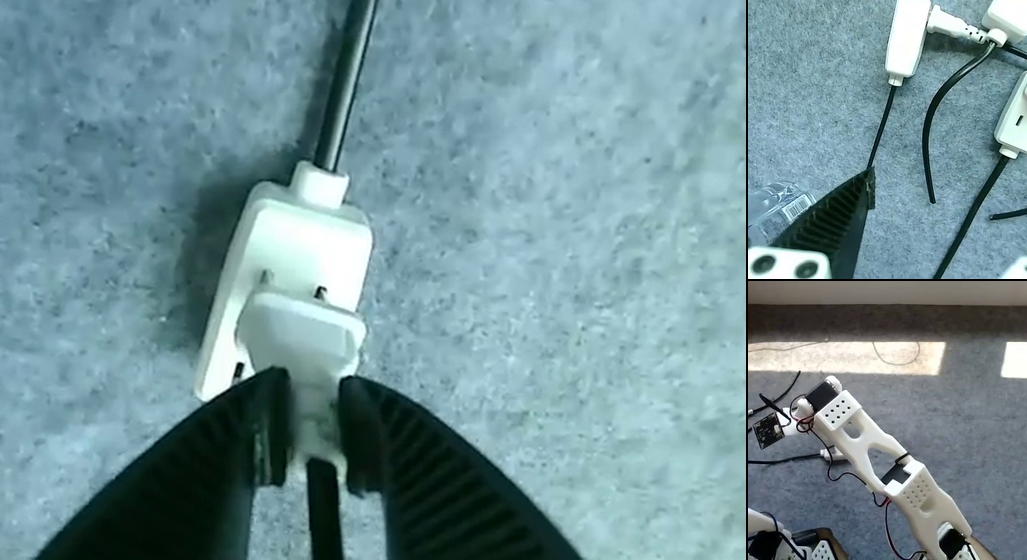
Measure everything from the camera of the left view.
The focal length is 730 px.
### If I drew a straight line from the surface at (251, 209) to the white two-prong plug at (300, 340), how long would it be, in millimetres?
~35 mm

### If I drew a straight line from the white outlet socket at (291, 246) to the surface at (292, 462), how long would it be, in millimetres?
~50 mm

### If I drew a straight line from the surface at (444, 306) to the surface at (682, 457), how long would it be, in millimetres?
~86 mm

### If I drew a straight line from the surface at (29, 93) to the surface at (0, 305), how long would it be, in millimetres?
~51 mm

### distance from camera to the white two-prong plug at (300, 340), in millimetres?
Looks like 133 mm.

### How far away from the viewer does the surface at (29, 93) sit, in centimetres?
I'd say 14.8 cm.

